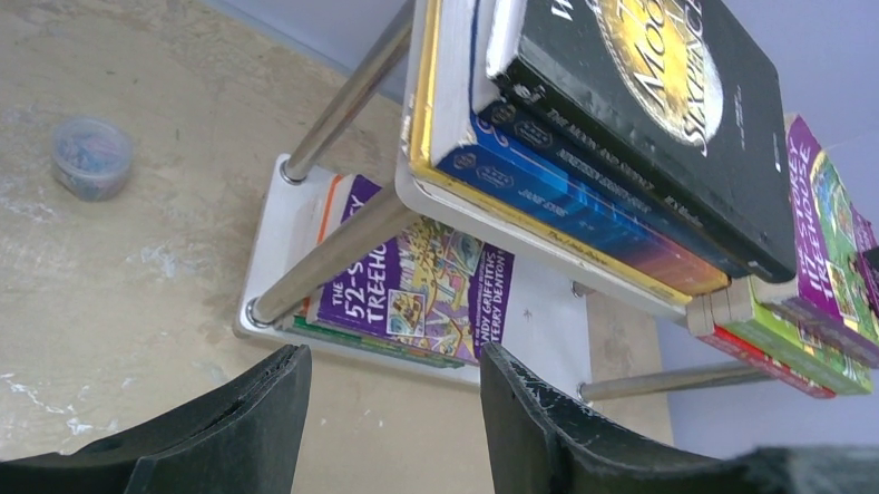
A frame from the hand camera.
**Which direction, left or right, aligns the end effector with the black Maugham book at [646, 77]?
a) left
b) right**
b

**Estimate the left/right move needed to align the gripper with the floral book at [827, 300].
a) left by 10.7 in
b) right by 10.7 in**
b

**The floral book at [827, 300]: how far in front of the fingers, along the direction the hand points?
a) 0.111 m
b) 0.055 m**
a

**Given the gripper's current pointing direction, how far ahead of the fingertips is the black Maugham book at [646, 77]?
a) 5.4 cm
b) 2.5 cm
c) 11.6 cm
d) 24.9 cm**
c

